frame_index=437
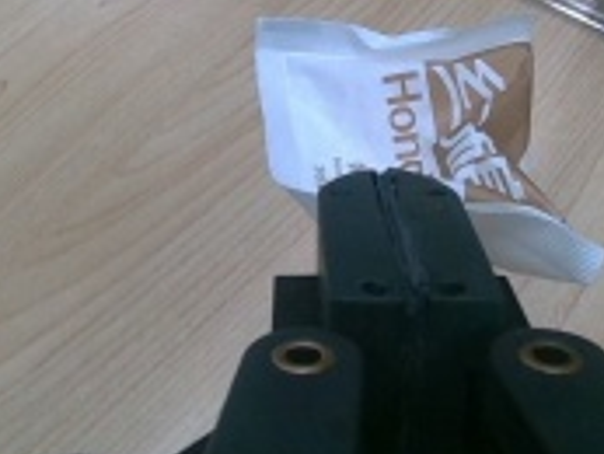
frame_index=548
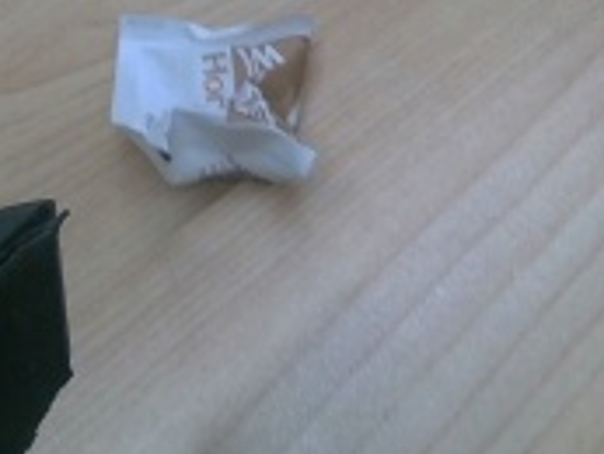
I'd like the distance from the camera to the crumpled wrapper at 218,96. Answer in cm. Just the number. 17.7
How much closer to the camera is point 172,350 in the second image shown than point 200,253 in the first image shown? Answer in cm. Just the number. 3.1
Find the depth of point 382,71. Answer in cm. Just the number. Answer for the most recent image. 18.4
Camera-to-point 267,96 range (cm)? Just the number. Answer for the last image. 17.7
